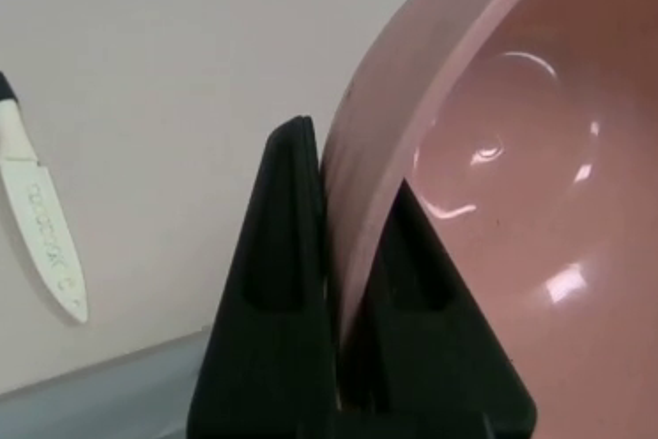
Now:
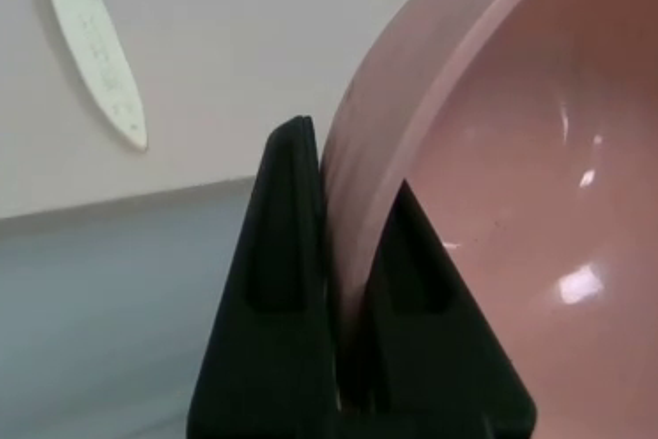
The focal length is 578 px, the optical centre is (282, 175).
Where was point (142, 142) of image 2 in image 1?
[83, 318]
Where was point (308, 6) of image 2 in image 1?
[232, 149]
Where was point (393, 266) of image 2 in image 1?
on the gripper
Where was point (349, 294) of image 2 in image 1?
on the gripper
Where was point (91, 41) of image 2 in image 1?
[36, 217]
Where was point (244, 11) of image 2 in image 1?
[175, 161]
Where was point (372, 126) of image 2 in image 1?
on the gripper
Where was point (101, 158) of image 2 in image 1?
[47, 339]
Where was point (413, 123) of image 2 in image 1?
on the gripper
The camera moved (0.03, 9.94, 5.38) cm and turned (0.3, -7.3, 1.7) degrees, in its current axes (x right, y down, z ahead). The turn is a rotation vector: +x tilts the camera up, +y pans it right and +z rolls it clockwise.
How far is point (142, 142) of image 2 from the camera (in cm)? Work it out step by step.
In image 1: (83, 318)
Lens distortion: small
Without the rotation = (83, 318) rotated by (-0.3, 7.3, -1.7) degrees = (166, 321)
Shift in y = 321 - 142 = 179 px
Pixels from centre = 321 - 175 = 146 px
Depth = (focal length · move down - pixels from centre · move ahead) / shift = (578 · 9.94 - 146 · 5.38) / 179 = (5745.32 - 785.48) / 179 = 4959.84 / 179 = 27.7 cm
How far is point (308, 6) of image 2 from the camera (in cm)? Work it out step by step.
In image 1: (232, 149)
Lens distortion: small
Without the rotation = (232, 149) rotated by (-0.3, 7.3, -1.7) degrees = (305, 153)
Shift in y = 153 - 6 = 147 px
Pixels from centre = 153 - 175 = -22 px
Depth = (focal length · move down - pixels from centre · move ahead) / shift = (578 · 9.94 - (-22) · 5.38) / 147 = (5745.32 - (-118.36)) / 147 = 5863.68 / 147 = 39.9 cm
